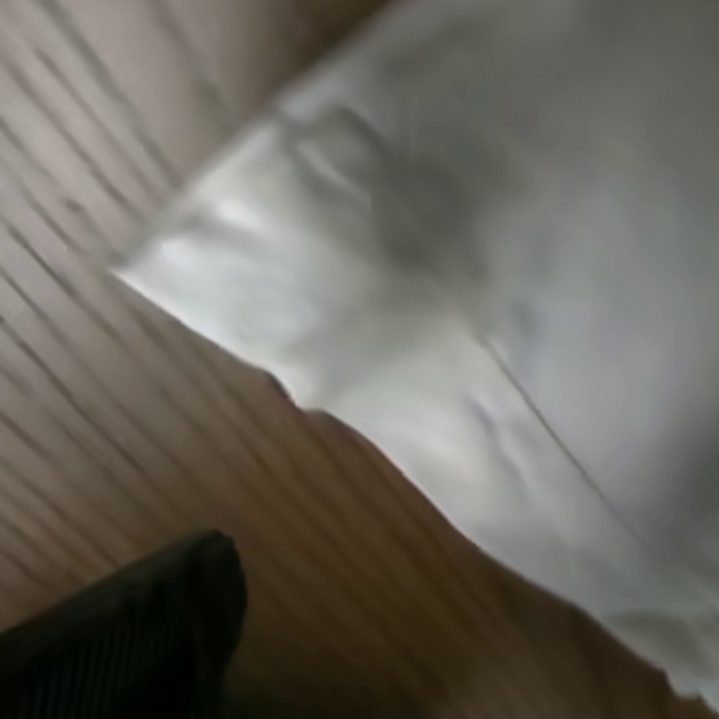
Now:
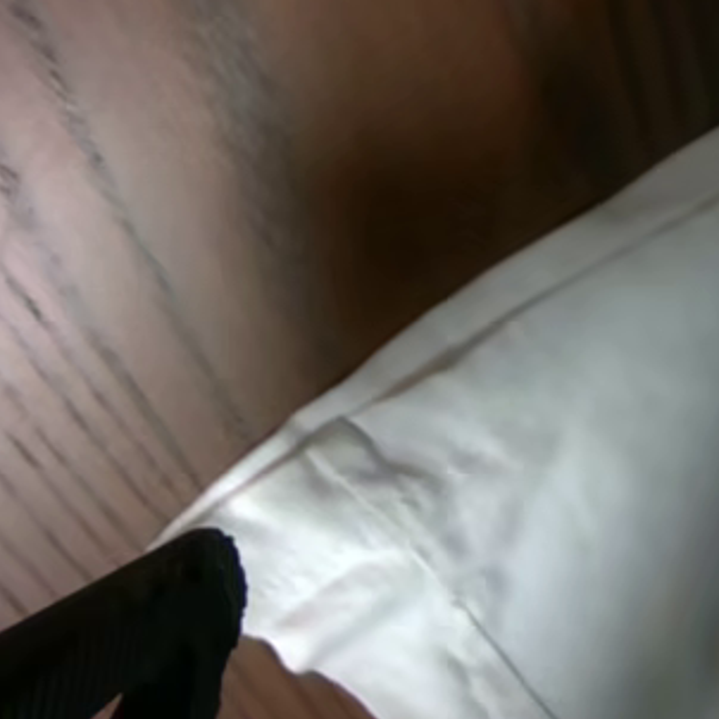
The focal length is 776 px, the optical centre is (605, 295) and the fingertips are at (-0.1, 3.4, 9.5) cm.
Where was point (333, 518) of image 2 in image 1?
[333, 227]
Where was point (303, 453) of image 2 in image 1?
[294, 146]
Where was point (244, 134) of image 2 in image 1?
out of view
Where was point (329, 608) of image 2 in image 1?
[335, 335]
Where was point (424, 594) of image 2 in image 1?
[443, 326]
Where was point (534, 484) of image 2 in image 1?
[566, 203]
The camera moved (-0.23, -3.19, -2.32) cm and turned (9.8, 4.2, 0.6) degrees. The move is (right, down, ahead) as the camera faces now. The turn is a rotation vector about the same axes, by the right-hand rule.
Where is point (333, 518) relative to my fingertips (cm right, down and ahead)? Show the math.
Match in image 1: (333, 227)
Lens distortion: small
With the camera's turn undone = (333, 227) rotated by (-9.8, -4.2, -0.6) degrees = (267, 363)
Parallax in y = 363 - 518 = -155 px
Pixels from centre = 363 - 295 = 68 px
Depth = (focal length · move down - pixels from centre · move ahead) / parallax = (776 · (-3.19) - 68 · (-2.32)) / (-155) = (-2475.44 - (-157.76)) / (-155) = -2317.68 / (-155) = 15.0 cm
Right of the camera = (x - centre x) · depth / focal length = (333 - 605) · 15.0 / 776 = -5.3 cm
Down from the camera = (y - centre y) · depth / focal length = (518 - 295) · 15.0 / 776 = 4.3 cm
Offset = (right, down, depth) - fingertips = (-5.3, 4.3, 15.0) - (-0.1, 3.4, 9.5) = (-5.2, 0.9, 5.5) cm
Between the fingers? no
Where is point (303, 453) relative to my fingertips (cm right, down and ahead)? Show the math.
Match in image 1: (294, 146)
Lens distortion: small
With the camera's turn undone = (294, 146) rotated by (-9.8, -4.2, -0.6) degrees = (231, 282)
Parallax in y = 282 - 453 = -171 px
Pixels from centre = 282 - 295 = -13 px
Depth = (focal length · move down - pixels from centre · move ahead) / parallax = (776 · (-3.19) - (-13) · (-2.32)) / (-171) = (-2475.44 - 30.16) / (-171) = -2505.6 / (-171) = 14.7 cm
Right of the camera = (x - centre x) · depth / focal length = (303 - 605) · 14.7 / 776 = -5.7 cm
Down from the camera = (y - centre y) · depth / focal length = (453 - 295) · 14.7 / 776 = 3.0 cm
Offset = (right, down, depth) - fingertips = (-5.7, 3.0, 14.7) - (-0.1, 3.4, 9.5) = (-5.6, -0.4, 5.2) cm
Between the fingers? no
